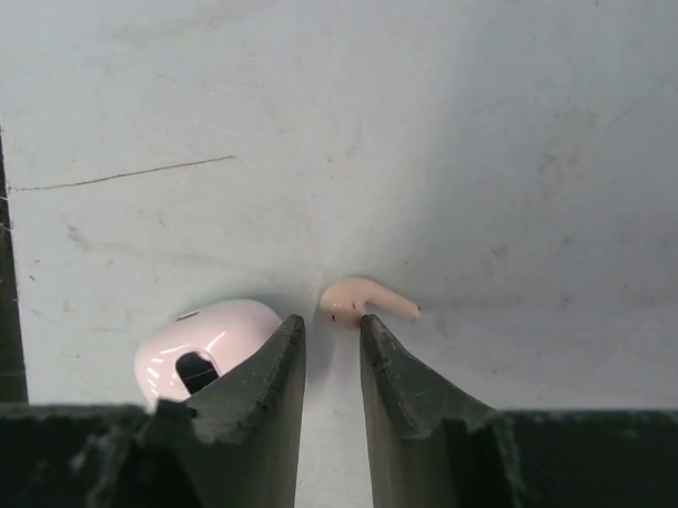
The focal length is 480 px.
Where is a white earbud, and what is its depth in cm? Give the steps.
Position in the image: (219, 333)
Edge pixels: (140, 386), (263, 304)
Span in pixels = √((263 - 140)² + (386 - 304)²) = 148 px
True span ≈ 4.8 cm
Depth = focal length × true span / span in pixels = 480 × 4.8 / 148 = 15.6 cm
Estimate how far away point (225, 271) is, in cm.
15.8
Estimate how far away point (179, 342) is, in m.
0.150
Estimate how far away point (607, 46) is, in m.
0.123
